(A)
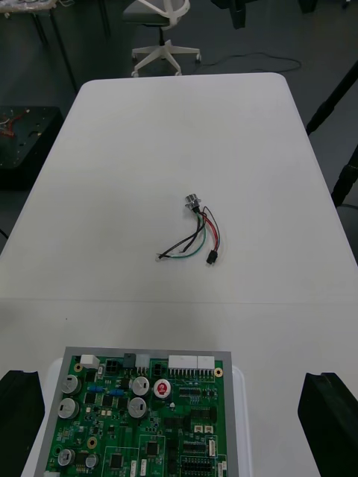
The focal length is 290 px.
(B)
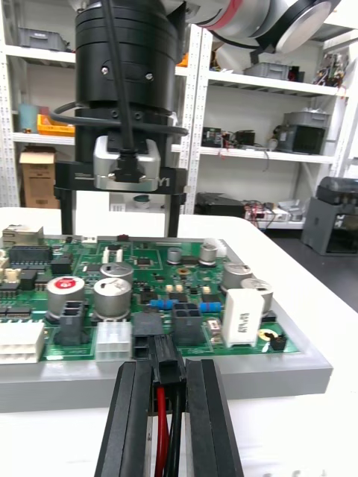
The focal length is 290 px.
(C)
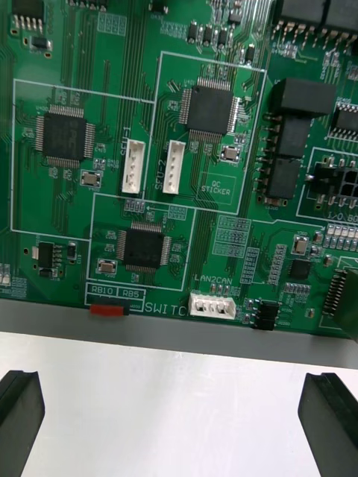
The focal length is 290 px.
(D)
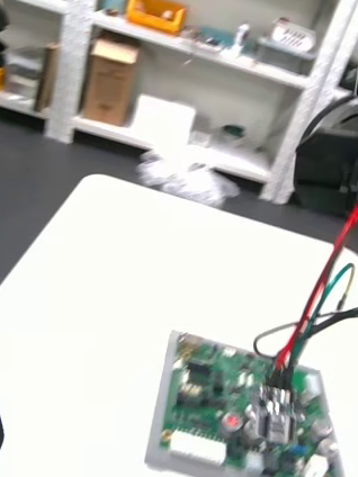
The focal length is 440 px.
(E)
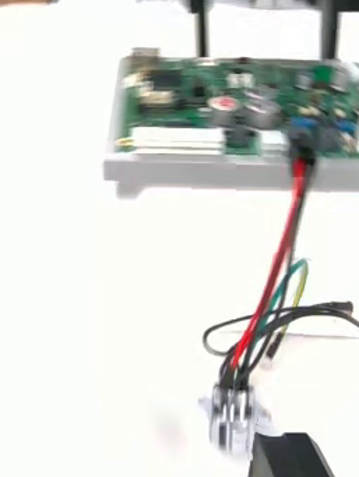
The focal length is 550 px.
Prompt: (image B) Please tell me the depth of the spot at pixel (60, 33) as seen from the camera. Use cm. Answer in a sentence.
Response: Measured from the camera, the spot at pixel (60, 33) is 213.5 cm away.

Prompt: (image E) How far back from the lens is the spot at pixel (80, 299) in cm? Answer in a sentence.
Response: The distance from the camera to the spot at pixel (80, 299) is 44.1 cm.

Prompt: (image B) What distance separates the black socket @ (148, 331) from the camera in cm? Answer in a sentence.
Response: The camera is separated from the black socket @ (148, 331) by 12.9 cm.

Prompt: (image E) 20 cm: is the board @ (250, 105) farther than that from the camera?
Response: yes

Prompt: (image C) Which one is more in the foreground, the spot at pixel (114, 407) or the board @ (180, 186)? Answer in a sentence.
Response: Between the spot at pixel (114, 407) and the board @ (180, 186), the one closer to the camera is the board @ (180, 186).

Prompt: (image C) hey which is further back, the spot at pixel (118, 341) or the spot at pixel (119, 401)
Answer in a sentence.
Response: Checking the spot at pixel (118, 341) against the spot at pixel (119, 401), the farther from the camera turns out to be the spot at pixel (119, 401).

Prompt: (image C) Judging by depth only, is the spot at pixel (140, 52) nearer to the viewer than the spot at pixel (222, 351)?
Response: yes

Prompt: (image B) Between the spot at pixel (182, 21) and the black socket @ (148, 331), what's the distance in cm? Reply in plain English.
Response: Straight-line distance, the spot at pixel (182, 21) to the black socket @ (148, 331): 26.8 cm.

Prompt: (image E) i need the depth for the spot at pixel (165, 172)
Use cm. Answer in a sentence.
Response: Seen from the camera, the spot at pixel (165, 172) lies at a depth of 33.0 cm.

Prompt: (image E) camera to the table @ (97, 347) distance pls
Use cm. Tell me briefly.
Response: From the lens, the table @ (97, 347) is about 40.3 cm away.

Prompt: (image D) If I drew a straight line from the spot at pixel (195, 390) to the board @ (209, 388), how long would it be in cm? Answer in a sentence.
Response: The segment joining the spot at pixel (195, 390) and the board @ (209, 388) has a length of 1.8 cm.

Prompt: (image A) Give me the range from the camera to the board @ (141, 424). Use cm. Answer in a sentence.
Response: The camera's distance to the board @ (141, 424) comes out to 29.4 cm.

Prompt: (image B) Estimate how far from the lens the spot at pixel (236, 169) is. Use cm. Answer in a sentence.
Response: The spot at pixel (236, 169) appears at a camera distance of 291.0 cm.

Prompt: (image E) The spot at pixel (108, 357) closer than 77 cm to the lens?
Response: yes

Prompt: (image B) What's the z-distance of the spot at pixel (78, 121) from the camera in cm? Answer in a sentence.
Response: The z-distance from the camera to the spot at pixel (78, 121) is 22.5 cm.

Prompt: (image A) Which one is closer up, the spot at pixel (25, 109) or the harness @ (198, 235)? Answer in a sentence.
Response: In the comparison between the spot at pixel (25, 109) and the harness @ (198, 235), the closer to the camera is the harness @ (198, 235).

